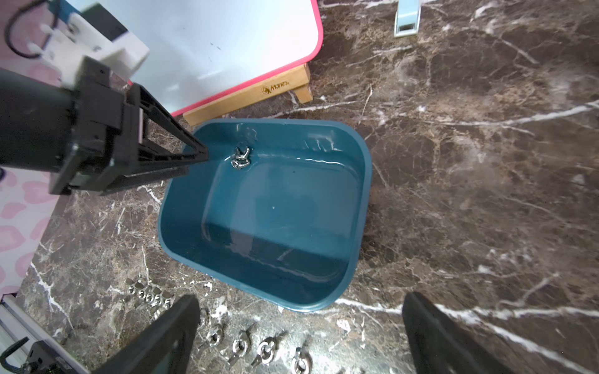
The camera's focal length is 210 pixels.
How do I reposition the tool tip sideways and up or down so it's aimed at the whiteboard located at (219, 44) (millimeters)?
Left: 97 millimeters, up: 120 millimeters.
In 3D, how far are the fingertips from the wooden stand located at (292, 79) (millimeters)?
About 237 millimeters.
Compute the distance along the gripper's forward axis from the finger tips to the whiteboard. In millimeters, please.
About 238 millimeters.
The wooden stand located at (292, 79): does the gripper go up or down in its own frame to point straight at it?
Up.
